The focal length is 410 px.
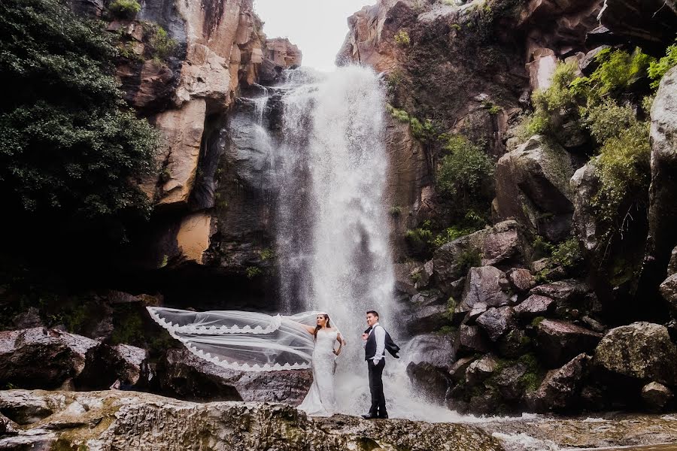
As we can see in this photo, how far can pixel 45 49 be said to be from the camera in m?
11.4

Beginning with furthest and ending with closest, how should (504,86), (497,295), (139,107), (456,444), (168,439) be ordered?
(504,86) → (139,107) → (497,295) → (456,444) → (168,439)

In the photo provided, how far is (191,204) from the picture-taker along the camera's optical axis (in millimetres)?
14609

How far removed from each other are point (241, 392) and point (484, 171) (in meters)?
11.2

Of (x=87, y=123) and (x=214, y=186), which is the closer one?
(x=87, y=123)

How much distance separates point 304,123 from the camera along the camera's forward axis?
17.6 metres

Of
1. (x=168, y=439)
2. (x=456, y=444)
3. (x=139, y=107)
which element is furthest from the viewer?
(x=139, y=107)

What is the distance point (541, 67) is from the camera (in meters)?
16.2

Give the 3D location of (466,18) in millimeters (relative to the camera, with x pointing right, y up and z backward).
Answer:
(5827, 9415, -18766)

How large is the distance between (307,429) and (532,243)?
1014cm

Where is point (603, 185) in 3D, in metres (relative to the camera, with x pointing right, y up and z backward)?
(5.45, 0.83, -8.48)

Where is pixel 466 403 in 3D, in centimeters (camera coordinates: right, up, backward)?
(314, -437, -1016)

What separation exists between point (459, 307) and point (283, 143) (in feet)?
31.3

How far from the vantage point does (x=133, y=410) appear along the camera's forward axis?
3951 millimetres

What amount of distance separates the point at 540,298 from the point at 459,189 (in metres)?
6.55

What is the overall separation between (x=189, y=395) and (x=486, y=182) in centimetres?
1205

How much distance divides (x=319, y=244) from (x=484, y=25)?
12.0m

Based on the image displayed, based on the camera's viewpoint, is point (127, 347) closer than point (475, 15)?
Yes

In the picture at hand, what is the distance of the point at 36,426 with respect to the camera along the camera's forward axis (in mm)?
3850

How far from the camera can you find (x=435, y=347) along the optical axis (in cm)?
1230

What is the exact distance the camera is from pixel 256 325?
757cm

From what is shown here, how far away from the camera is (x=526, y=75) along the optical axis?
57.5ft

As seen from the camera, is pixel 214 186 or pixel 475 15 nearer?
pixel 214 186
